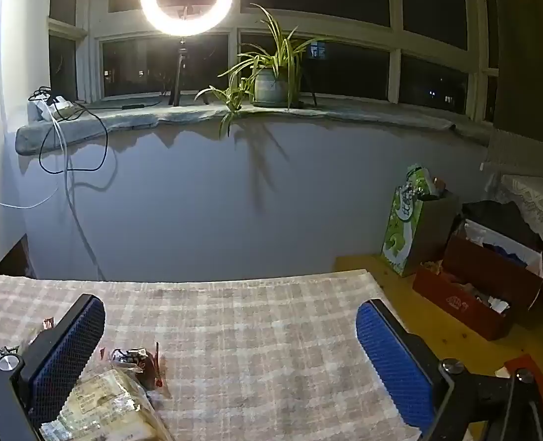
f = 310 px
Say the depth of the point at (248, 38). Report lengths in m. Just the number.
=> 1.282
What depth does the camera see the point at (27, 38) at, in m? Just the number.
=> 0.585
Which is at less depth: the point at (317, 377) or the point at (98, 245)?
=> point at (317, 377)
